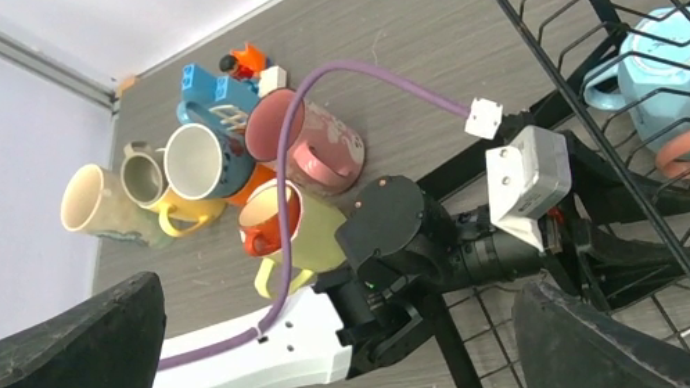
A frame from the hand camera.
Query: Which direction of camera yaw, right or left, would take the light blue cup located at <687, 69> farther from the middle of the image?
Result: left
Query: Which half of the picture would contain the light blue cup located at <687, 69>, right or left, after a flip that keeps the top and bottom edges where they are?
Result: left
